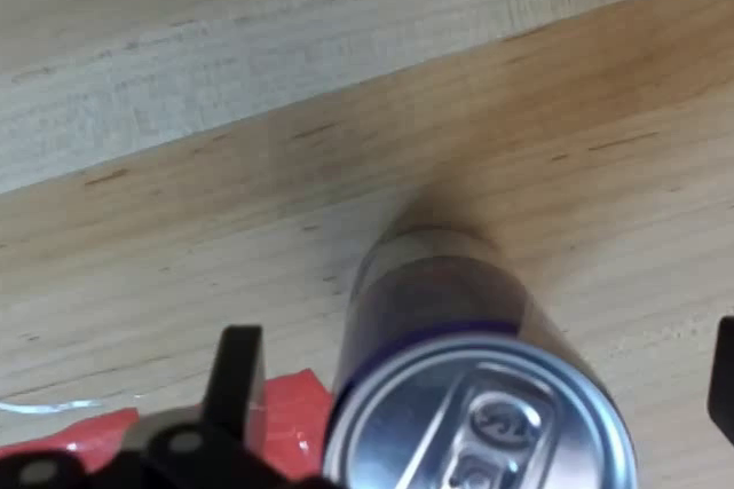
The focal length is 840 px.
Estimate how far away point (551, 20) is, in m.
0.251
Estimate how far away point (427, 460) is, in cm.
13.9
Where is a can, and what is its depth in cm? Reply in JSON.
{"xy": [478, 448], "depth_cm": 13.7}
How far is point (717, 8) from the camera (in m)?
0.248
